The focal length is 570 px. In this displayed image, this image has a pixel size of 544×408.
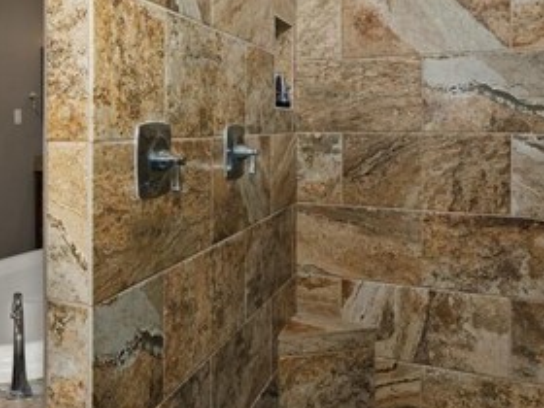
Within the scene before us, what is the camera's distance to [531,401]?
92.0 inches

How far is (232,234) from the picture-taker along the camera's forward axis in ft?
5.68

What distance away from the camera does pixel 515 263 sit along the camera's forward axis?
7.50 ft

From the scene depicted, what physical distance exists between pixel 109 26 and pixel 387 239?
5.30 feet

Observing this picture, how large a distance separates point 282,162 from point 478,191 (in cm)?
70

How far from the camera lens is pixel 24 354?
4.23 ft

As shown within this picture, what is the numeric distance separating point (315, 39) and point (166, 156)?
131 cm

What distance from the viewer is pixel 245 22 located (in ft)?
5.76

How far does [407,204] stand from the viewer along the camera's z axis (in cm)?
234

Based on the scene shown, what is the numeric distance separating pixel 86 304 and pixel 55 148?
0.29 m

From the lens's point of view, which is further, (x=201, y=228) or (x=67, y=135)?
(x=201, y=228)

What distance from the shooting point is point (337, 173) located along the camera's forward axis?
2.39 meters

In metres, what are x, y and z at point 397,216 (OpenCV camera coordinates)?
(0.45, 0.03, 2.36)

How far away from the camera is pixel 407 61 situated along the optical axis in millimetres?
2274

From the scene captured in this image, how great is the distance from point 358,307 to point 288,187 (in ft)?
1.80

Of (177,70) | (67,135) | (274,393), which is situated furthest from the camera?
(274,393)

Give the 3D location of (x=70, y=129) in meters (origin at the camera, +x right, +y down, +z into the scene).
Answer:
(-0.36, -0.13, 0.99)

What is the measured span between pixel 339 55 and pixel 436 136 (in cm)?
47

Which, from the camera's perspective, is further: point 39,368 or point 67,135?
point 39,368

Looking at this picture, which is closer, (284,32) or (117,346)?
(117,346)

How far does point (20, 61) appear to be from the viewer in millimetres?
3611

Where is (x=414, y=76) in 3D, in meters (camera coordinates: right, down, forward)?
(0.52, -0.49, 2.28)

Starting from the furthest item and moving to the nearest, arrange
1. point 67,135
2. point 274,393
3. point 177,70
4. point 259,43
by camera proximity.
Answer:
point 274,393 → point 259,43 → point 177,70 → point 67,135
